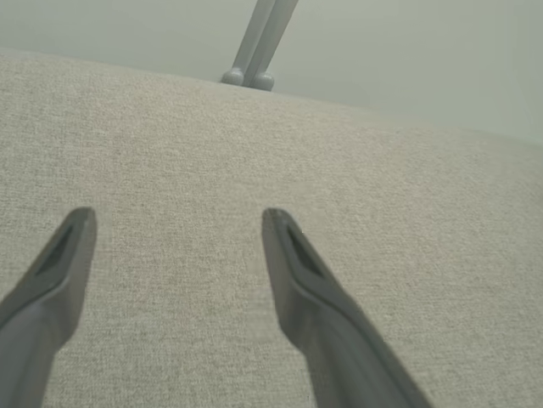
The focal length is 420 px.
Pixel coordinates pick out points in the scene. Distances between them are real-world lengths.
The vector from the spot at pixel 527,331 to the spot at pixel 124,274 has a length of 26.4 cm.
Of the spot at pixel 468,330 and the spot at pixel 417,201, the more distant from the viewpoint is the spot at pixel 417,201.
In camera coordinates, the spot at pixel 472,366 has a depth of 26.4 cm.
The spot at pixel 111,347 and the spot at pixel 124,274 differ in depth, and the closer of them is the spot at pixel 111,347.
